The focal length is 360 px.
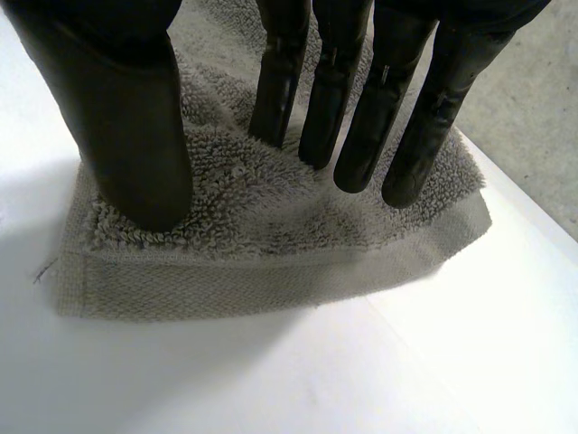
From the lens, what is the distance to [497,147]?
22.89 inches

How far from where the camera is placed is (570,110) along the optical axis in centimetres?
51.7

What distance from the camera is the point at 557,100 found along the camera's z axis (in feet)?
1.72

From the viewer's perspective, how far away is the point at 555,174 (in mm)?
548

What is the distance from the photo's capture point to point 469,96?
1.912ft

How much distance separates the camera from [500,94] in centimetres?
55.8

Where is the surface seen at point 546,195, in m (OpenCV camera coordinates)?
(0.416, -0.029, 0.561)

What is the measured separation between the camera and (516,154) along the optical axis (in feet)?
1.87

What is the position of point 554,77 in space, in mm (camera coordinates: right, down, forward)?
(394, -201, 517)

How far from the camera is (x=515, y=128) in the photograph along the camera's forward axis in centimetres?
56.0

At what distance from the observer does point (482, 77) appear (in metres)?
0.56
